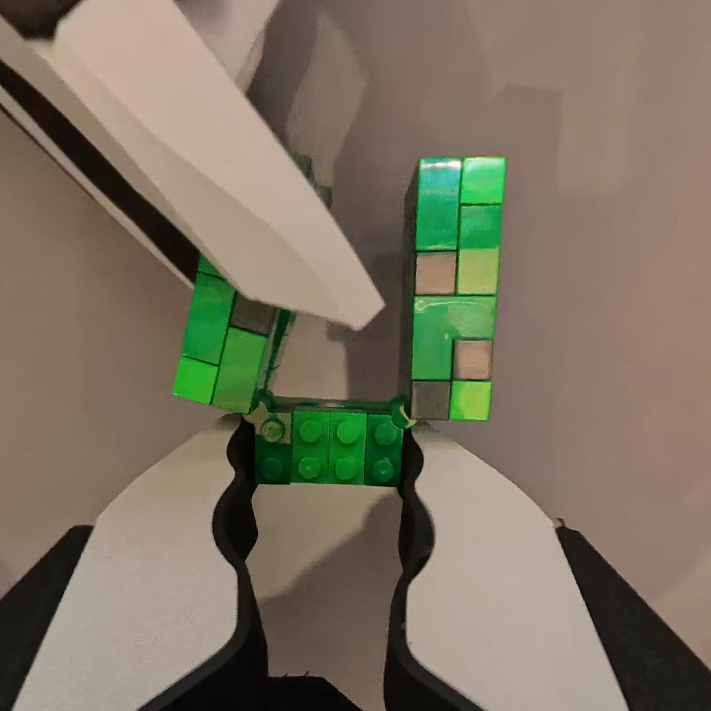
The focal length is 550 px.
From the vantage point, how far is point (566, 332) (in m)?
0.167

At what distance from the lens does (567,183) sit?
16.3cm

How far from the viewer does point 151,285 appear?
0.652ft

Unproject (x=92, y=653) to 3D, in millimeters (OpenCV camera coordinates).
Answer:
(-34, 38, 63)

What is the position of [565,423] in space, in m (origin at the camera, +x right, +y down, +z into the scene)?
(0.062, 0.023, 0.169)

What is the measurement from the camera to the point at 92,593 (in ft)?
0.236

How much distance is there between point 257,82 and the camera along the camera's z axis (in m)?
0.181

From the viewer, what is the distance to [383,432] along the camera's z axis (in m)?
0.117

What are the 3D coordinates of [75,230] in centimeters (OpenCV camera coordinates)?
(-10.0, -4.0, 20.4)

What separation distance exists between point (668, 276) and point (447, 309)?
81 mm

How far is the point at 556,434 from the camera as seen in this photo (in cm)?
17.0

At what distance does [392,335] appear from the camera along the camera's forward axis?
0.179 m

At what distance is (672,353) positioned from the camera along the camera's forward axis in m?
0.160
